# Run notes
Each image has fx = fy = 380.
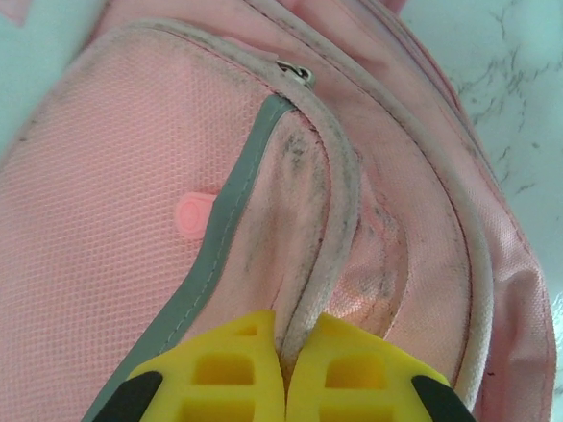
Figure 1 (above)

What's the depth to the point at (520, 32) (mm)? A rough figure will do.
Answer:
About 210 millimetres.
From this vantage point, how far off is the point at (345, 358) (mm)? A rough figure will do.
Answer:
About 70 millimetres.
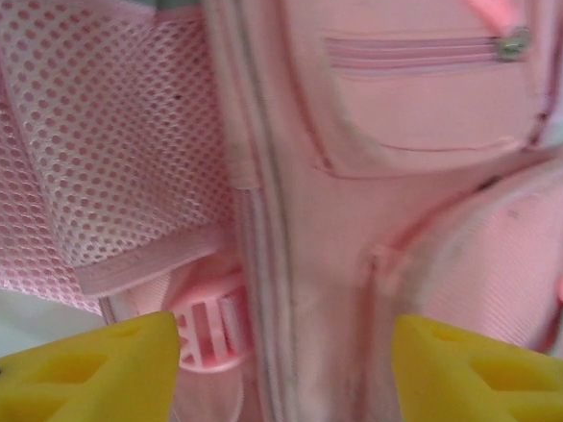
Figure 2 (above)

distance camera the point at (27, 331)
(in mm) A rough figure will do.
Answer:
About 134 millimetres.
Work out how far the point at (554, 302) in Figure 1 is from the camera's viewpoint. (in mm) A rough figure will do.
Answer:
About 195 millimetres.
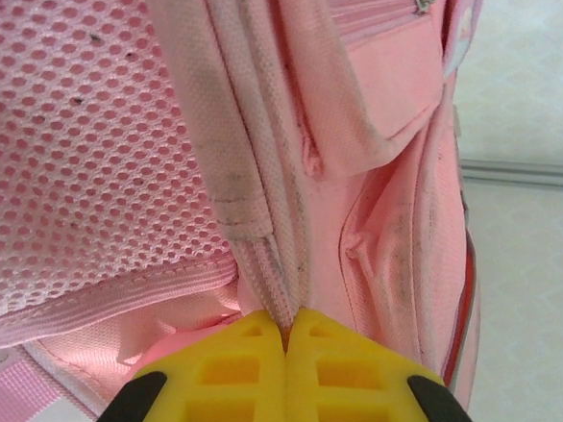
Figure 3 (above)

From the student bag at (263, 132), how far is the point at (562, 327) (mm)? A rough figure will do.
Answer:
About 713 millimetres.
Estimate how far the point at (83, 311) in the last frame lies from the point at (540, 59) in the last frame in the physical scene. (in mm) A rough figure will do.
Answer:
About 554 millimetres.
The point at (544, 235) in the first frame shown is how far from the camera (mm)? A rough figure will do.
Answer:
About 199 millimetres.
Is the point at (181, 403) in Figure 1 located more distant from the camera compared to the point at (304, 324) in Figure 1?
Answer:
No.
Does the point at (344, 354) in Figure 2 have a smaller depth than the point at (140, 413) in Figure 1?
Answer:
No.
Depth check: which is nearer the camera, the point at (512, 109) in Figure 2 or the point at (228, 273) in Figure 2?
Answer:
The point at (228, 273) in Figure 2.
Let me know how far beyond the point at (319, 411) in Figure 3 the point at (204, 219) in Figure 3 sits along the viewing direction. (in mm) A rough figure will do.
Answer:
About 46 millimetres.
